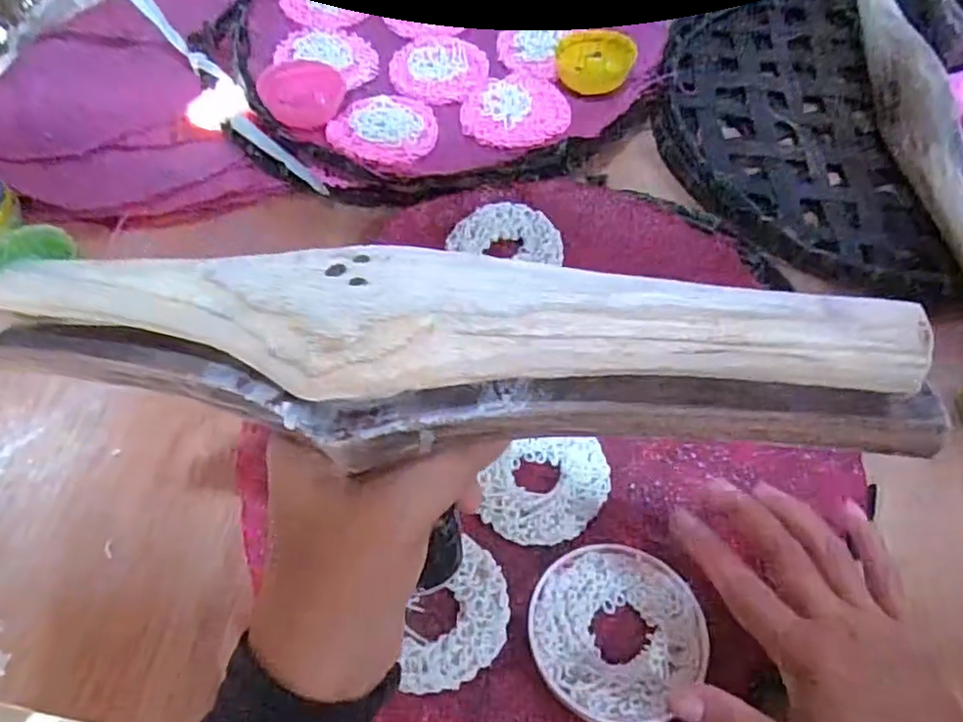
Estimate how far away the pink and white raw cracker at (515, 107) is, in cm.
49.4
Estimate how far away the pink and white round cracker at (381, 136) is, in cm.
48.7
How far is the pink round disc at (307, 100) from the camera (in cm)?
49.3
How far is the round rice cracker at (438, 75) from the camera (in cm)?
53.0
